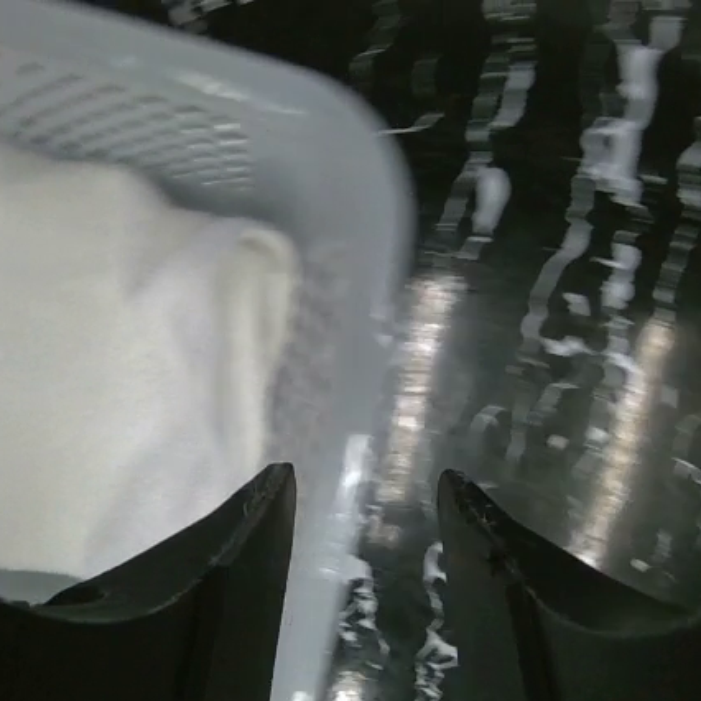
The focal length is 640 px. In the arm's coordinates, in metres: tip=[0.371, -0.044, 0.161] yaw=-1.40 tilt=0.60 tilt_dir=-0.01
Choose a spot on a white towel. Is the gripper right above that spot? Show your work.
White towel: at (66, 338)
Where the gripper would land: (332, 359)
Offset right in the image: about -0.103 m
Offset up in the image: about 0.013 m
Image right, in the arm's axes = (cos(yaw), sin(yaw)) = (cos(-1.40), sin(-1.40)) = (0.170, -0.985)
Image up, in the arm's axes = (-sin(yaw), cos(yaw)) = (0.985, 0.170)
Move = offset right * image right + offset up * image up = -0.103 * (0.170, -0.985) + 0.013 * (0.985, 0.170) = (-0.005, 0.104) m
Goal = tip + move = (0.371, -0.044) + (-0.005, 0.104) = (0.366, 0.060) m
Length of the move = sqrt((-0.005)^2 + 0.104^2) = 0.104 m
Lined up (within 0.02 m)? 0.104 >= 0.02, so no
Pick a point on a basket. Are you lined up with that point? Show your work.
Basket: at (237, 132)
Where the gripper would land: (332, 359)
Offset right in the image: about -0.030 m
Offset up in the image: about 0.082 m
Image right, in the arm's axes = (cos(yaw), sin(yaw)) = (cos(-1.40), sin(-1.40)) = (0.170, -0.985)
Image up, in the arm's axes = (-sin(yaw), cos(yaw)) = (0.985, 0.170)
Move = offset right * image right + offset up * image up = -0.030 * (0.170, -0.985) + 0.082 * (0.985, 0.170) = (0.076, 0.043) m
Goal = tip + move = (0.371, -0.044) + (0.076, 0.043) = (0.447, -0.001) m
Length of the move = sqrt(0.076^2 + 0.043^2) = 0.087 m
Lined up (within 0.02 m)? 0.087 >= 0.02, so no
